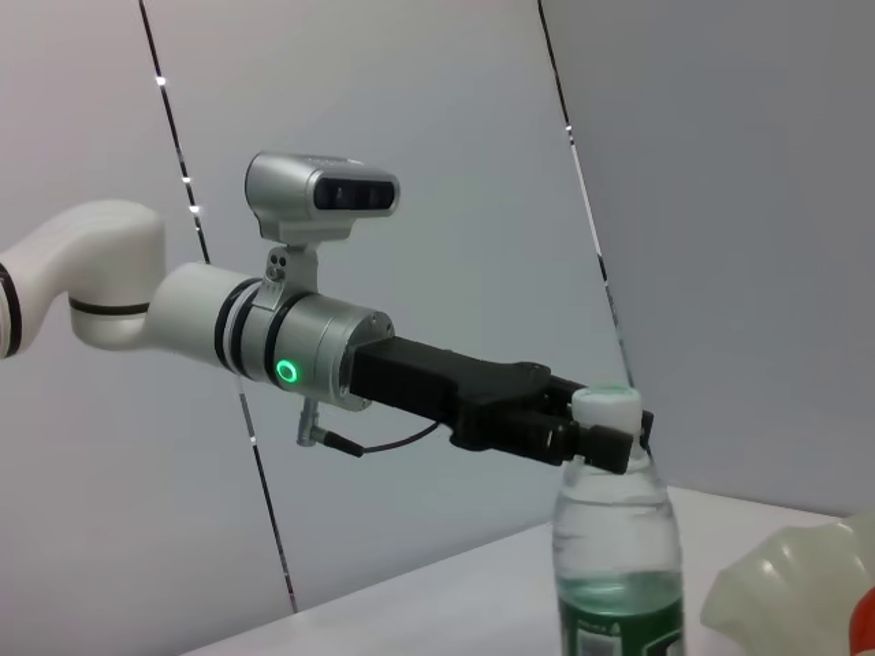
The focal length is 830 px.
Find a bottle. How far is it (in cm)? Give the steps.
Position in the image: (615, 526)
Edges: (554, 524), (674, 520)
Apparent size = sqrt((674 - 554)^2 + (524 - 520)^2) = 120 px
True size ≈ 5.8 cm
Depth = focal length * true size / apparent size = 830 * 5.8 / 120 = 40.1 cm
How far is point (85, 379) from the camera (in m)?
0.765
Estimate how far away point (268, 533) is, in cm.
80.8
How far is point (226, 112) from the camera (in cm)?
81.1
